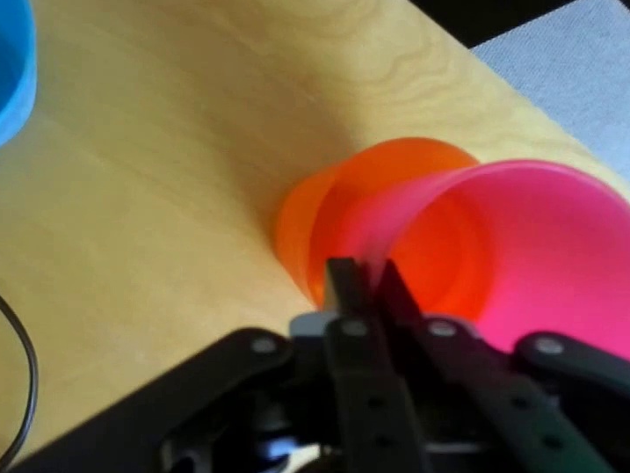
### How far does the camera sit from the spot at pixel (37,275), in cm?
26.3 centimeters

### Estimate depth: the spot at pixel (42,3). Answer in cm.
26.1 centimeters

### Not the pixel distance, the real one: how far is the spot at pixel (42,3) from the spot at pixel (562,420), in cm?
25.5 centimeters

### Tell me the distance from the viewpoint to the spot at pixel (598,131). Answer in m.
1.250 meters

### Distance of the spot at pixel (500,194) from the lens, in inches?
8.8 inches

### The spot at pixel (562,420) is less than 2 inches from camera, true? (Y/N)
N

